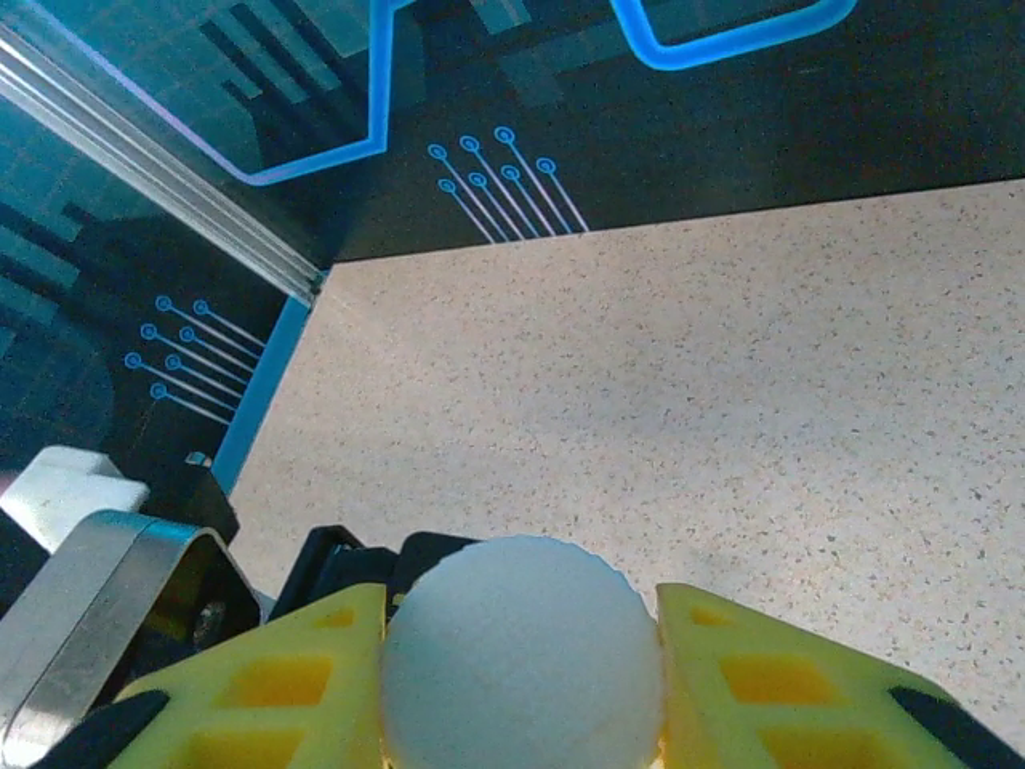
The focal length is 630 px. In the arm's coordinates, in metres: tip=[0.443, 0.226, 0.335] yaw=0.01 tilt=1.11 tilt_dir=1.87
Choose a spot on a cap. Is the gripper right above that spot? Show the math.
Cap: pixel (521, 657)
Spot straight below the gripper: (524, 623)
Offset right in the picture ~ 0.006 m
Offset up in the picture ~ -0.007 m
Picture right, in the arm's axes = (cos(yaw), sin(yaw)) = (cos(0.01), sin(0.01)) = (1.000, 0.010)
Picture up, in the arm's axes = (-sin(yaw), cos(yaw)) = (-0.010, 1.000)
Move = offset right * picture right + offset up * picture up = 0.006 * (1.000, 0.010) + (-0.007) * (-0.010, 1.000) = (0.006, -0.007) m
New position = tip + move = (0.443, 0.226) + (0.006, -0.007) = (0.449, 0.219) m
Length of the move = sqrt(0.006**2 + (-0.007)**2) = 0.009 m
Lined up (within 0.02 m)? 0.009 < 0.02, so yes
